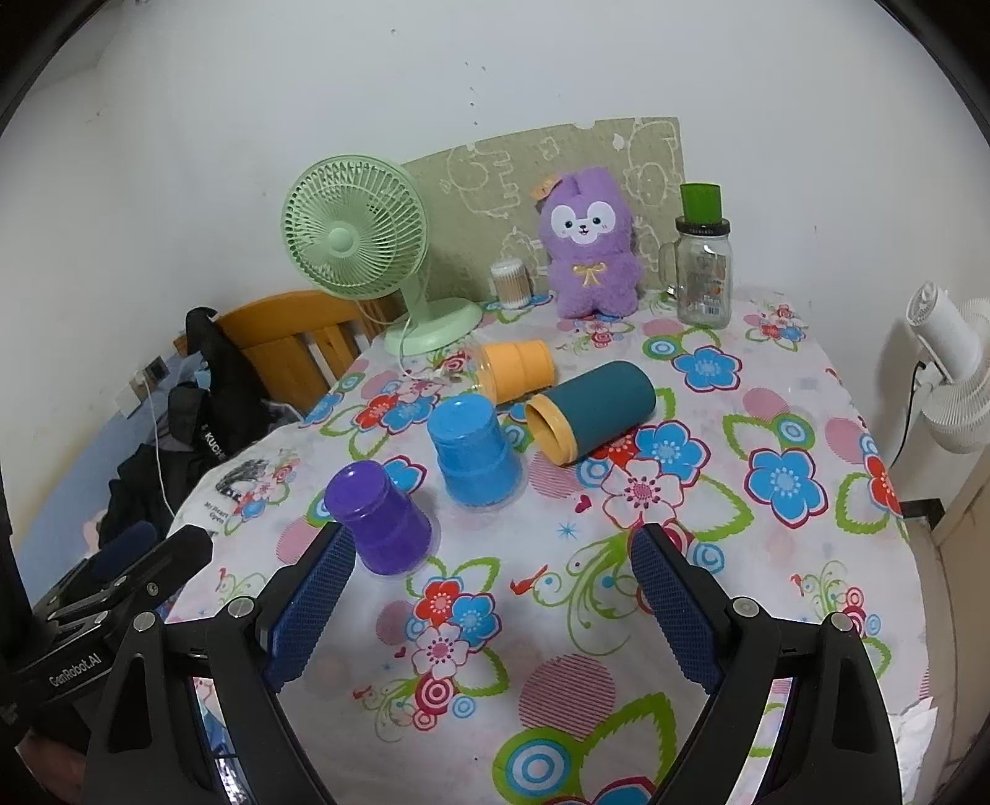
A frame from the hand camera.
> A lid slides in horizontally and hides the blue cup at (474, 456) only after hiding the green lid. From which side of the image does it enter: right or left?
right
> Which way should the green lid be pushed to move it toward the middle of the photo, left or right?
left
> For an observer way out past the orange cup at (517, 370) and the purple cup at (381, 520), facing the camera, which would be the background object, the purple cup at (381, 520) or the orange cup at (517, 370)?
the purple cup
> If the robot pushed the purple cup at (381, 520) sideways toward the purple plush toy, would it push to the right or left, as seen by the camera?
right
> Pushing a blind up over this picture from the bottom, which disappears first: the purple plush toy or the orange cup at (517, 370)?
the orange cup
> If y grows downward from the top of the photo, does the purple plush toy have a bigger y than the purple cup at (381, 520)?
no
